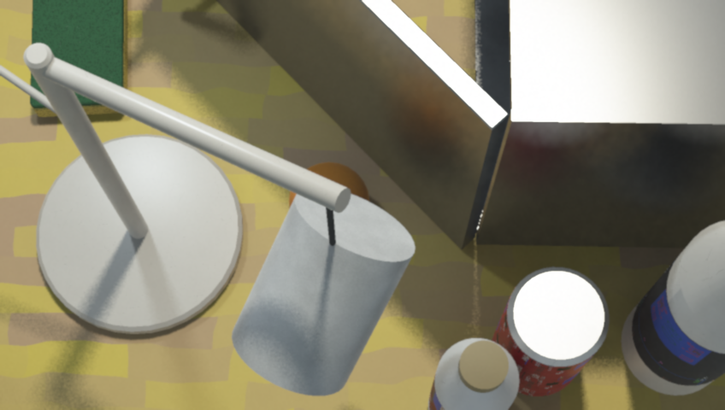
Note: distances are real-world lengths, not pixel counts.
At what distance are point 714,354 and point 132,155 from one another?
45.2cm

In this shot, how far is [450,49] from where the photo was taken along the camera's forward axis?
3.331ft

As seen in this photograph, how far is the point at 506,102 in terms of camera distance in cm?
99.3

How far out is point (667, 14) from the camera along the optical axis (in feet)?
2.453

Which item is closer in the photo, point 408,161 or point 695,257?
point 695,257

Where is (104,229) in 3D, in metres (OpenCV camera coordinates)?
(-0.192, 0.018, 0.955)

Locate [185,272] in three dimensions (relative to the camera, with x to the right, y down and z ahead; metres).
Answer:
(-0.131, 0.050, 0.945)

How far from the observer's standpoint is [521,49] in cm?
74.1

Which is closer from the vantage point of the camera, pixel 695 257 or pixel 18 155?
pixel 695 257

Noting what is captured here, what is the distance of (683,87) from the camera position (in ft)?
2.406

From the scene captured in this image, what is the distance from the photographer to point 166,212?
37.77 inches

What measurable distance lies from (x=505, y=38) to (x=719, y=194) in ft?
0.794

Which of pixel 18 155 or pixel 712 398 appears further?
pixel 18 155

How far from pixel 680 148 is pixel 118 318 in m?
0.422

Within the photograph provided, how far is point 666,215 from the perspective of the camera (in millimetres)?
889

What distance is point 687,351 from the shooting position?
0.812 meters

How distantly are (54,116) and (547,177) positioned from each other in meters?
0.405
